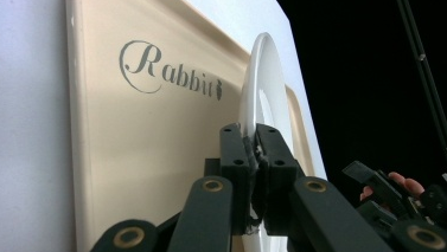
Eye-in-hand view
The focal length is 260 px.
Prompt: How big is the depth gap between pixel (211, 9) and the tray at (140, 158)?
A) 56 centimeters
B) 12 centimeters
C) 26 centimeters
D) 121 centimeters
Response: B)

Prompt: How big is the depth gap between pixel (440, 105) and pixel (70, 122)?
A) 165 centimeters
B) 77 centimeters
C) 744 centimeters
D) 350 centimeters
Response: B)

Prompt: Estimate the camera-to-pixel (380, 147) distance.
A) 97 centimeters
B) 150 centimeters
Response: A)

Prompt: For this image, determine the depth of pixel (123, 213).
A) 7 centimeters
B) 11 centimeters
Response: B)

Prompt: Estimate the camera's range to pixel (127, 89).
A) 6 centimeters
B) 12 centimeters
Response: B)

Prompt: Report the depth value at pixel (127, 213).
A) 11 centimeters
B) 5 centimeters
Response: A)

